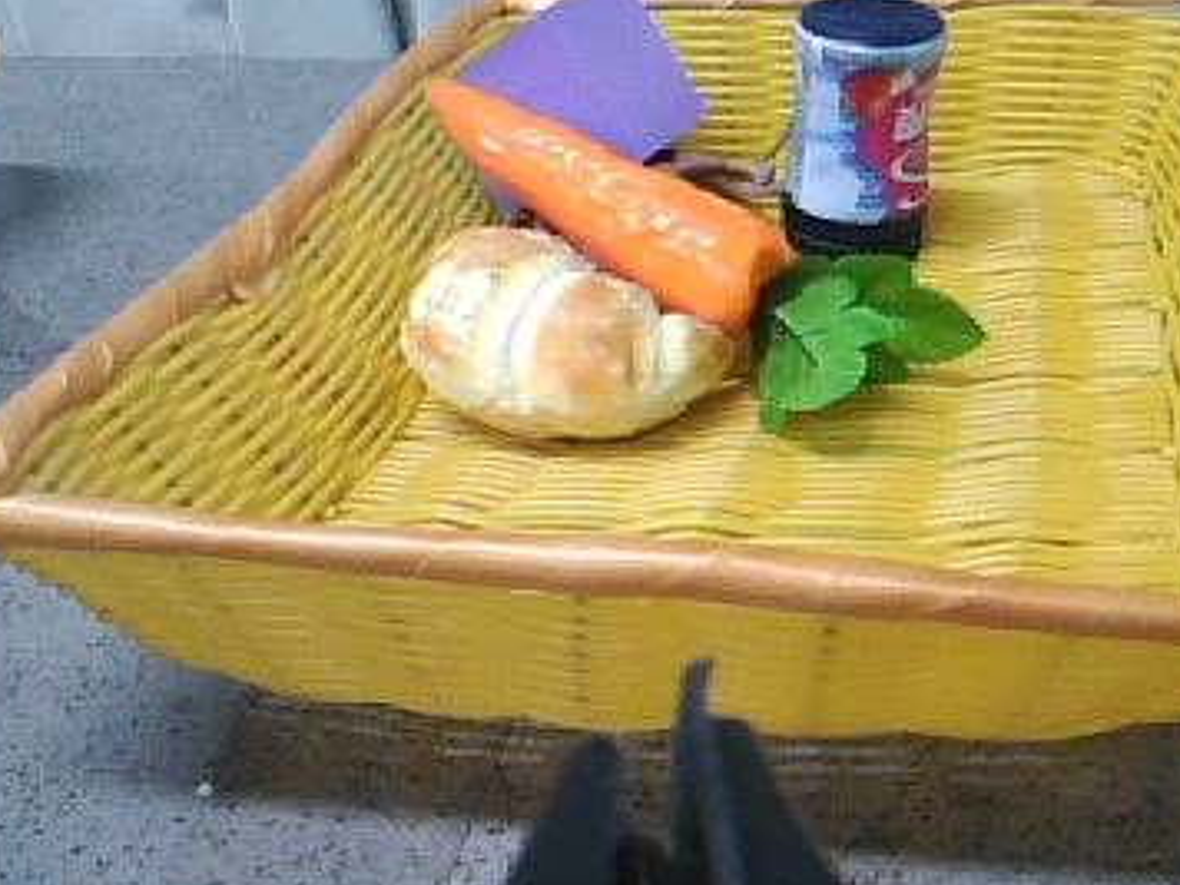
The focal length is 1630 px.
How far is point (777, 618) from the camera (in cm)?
28.7
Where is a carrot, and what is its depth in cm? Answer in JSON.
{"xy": [704, 256], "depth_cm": 46.6}
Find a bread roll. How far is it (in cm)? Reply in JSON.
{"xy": [545, 346], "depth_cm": 42.5}
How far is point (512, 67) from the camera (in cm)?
53.7
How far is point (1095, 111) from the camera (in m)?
0.604
